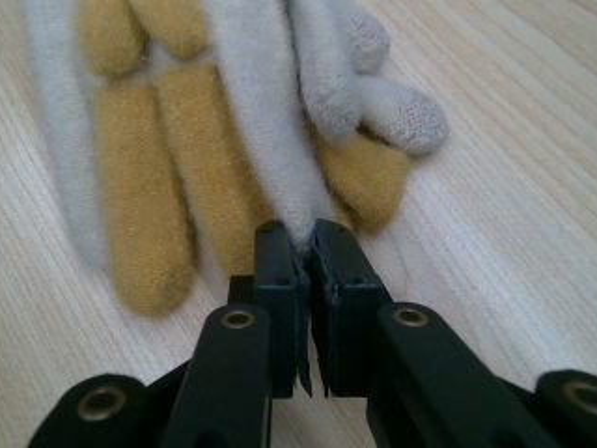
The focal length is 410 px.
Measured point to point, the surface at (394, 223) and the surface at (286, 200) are 4 centimetres apart.
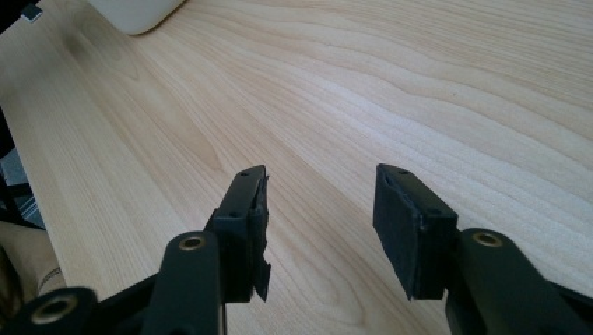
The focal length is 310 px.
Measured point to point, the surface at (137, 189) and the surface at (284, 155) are 11 centimetres apart.
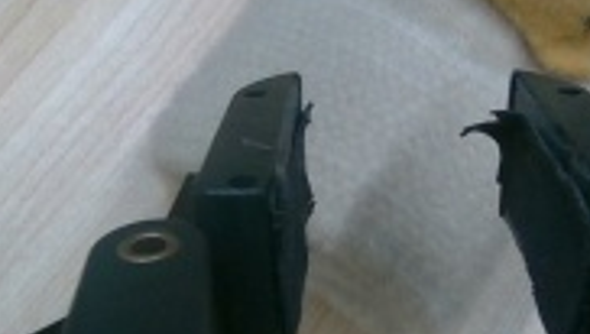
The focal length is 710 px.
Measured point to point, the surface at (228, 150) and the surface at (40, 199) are 10 centimetres apart.
